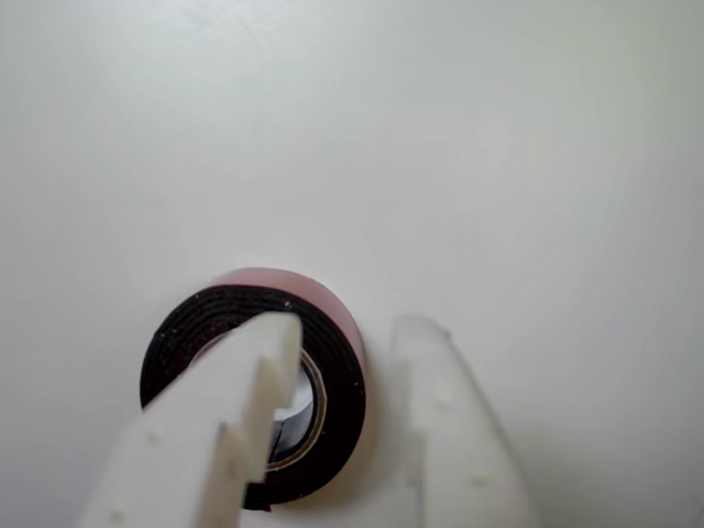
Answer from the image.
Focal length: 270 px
I'd like the distance from the camera to the spot at pixel (206,130). ~0.142 meters.
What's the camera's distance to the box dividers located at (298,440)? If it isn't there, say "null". null
distance camera the spot at pixel (284,138) ~0.142 meters.
